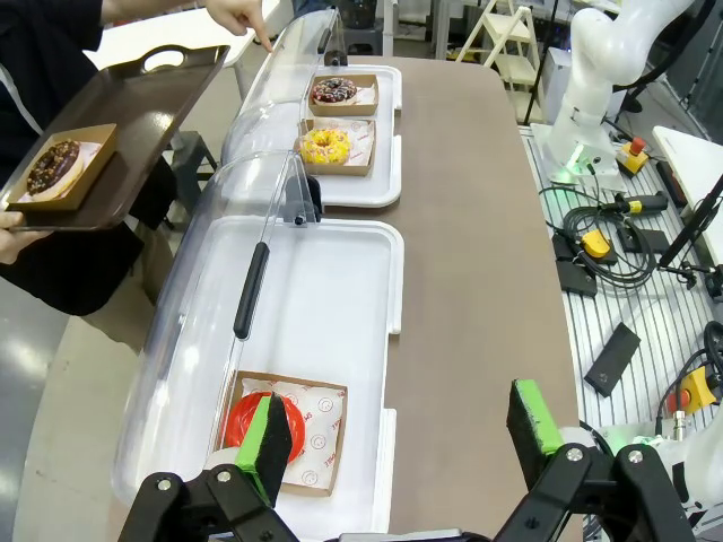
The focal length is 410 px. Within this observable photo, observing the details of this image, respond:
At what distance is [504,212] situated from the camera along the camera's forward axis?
0.657 meters

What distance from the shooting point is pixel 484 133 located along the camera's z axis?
776mm

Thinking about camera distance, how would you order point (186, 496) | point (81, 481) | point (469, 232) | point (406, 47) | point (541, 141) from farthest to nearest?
point (406, 47) > point (81, 481) > point (541, 141) > point (469, 232) > point (186, 496)

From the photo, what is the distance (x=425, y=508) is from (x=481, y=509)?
68 millimetres

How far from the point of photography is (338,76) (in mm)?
832

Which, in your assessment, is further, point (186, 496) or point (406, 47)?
point (406, 47)

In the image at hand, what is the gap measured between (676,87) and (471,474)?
405.0cm

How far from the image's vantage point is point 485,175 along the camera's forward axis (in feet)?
2.312

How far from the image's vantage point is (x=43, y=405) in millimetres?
1298

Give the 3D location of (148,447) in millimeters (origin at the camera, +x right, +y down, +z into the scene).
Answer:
(-223, 180, 365)

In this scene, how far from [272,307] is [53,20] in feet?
1.921

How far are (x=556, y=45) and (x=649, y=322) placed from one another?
6.650ft

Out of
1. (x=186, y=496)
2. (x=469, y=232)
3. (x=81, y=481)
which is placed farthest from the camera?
(x=81, y=481)

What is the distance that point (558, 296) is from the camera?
1.862 ft

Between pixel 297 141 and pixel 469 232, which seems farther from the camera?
pixel 469 232

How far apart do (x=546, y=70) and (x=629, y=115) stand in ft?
3.626

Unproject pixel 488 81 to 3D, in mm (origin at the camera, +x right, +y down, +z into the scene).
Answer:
(313, -477, 895)

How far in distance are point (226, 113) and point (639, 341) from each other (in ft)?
7.600

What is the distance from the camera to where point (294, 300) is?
0.559 metres

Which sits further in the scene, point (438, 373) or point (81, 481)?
point (81, 481)

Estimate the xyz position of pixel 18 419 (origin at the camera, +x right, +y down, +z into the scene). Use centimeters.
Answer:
(-148.6, 62.1, 125.0)

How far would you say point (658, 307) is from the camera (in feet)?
2.349

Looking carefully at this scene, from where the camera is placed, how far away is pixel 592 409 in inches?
23.97
